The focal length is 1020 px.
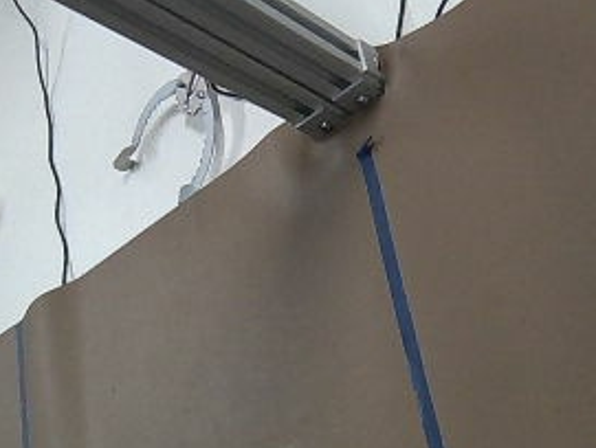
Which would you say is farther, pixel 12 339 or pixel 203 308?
pixel 12 339

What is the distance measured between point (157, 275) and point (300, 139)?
165mm

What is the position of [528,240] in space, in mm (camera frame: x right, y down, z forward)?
(127, 9, 562)

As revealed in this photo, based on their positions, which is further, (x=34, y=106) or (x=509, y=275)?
(x=34, y=106)

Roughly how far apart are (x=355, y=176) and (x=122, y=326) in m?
0.246

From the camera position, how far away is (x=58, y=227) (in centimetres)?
109.9

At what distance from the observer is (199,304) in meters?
0.740

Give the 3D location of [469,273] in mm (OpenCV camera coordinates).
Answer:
(98, 28, 582)

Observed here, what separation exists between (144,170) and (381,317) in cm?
46.0

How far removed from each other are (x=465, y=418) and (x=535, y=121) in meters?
0.172

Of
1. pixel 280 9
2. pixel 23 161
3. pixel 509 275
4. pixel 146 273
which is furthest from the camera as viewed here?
pixel 23 161

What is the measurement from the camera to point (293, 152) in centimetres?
71.3

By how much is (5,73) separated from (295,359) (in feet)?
2.519

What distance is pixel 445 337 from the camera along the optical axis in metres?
0.581

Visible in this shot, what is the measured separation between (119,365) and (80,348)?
58mm

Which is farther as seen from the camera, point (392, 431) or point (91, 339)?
point (91, 339)

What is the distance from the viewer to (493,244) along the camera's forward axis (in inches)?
22.73

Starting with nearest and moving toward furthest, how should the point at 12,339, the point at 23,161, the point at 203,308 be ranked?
the point at 203,308, the point at 12,339, the point at 23,161

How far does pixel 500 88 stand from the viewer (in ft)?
1.988

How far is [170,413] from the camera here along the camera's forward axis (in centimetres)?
73.0

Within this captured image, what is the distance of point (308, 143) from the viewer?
2.312 ft

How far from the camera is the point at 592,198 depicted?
542 mm

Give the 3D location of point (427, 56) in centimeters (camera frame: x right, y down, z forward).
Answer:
(8.2, -10.5, 65.3)
